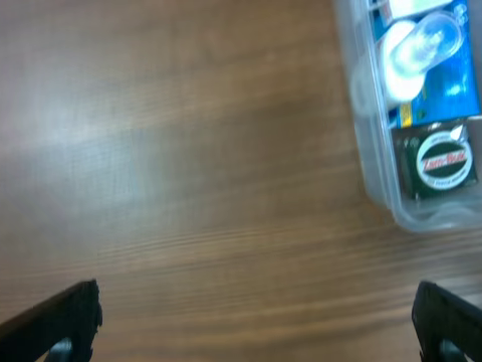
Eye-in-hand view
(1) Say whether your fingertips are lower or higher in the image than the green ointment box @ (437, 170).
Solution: The fingertips are lower in the image.
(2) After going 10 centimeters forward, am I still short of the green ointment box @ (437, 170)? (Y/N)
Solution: Y
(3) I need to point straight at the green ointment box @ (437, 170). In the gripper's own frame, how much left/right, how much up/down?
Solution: It's 0.177 meters to the right and 0.060 meters down.
